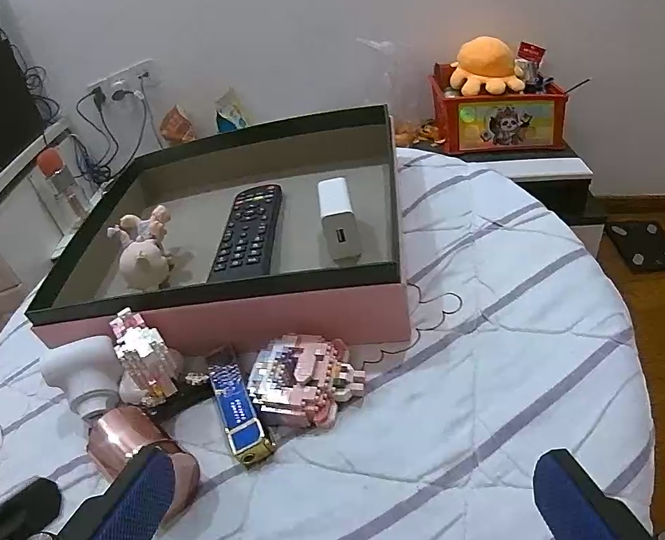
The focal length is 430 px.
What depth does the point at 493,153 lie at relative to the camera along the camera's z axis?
1017 millimetres

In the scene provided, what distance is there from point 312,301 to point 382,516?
0.118m

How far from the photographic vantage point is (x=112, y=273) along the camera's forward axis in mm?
373

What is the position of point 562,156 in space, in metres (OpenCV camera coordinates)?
(0.578, -0.310, 0.968)

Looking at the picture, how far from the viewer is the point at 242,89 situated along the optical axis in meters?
1.160

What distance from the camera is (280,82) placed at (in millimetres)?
1147

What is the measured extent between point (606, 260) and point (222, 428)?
1.368m

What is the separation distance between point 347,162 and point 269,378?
0.262m

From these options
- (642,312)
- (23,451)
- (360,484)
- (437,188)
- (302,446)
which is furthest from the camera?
(642,312)

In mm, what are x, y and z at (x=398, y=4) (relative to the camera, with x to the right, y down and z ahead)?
(164, -717, 983)

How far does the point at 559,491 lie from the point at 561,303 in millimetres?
185

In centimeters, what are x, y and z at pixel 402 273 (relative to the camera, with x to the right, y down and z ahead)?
(3.6, 0.2, 22.2)

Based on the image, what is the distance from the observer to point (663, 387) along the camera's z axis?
0.842m

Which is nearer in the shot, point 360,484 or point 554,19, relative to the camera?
point 360,484

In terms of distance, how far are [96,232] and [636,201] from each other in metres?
1.665

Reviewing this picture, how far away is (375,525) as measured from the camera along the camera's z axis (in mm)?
170

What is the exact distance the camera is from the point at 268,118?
1.218 m

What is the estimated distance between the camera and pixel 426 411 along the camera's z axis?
0.211 meters

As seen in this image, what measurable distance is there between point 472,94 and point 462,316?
0.862m

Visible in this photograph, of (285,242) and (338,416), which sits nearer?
(338,416)

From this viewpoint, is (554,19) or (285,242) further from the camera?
(554,19)

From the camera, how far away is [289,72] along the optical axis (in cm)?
112.6

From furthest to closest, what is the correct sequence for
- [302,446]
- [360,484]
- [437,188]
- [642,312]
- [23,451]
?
[642,312], [437,188], [23,451], [302,446], [360,484]
